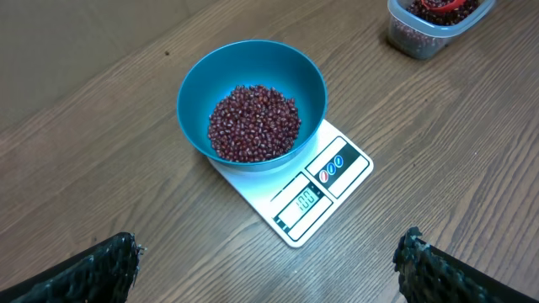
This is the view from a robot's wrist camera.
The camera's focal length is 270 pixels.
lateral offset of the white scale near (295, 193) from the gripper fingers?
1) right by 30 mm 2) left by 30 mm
1
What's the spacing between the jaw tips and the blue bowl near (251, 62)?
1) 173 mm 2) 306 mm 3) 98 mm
2
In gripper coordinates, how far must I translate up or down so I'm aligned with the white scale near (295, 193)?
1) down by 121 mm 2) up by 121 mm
1
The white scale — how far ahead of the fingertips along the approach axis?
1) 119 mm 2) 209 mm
2
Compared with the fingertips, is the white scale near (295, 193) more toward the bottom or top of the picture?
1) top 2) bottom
1
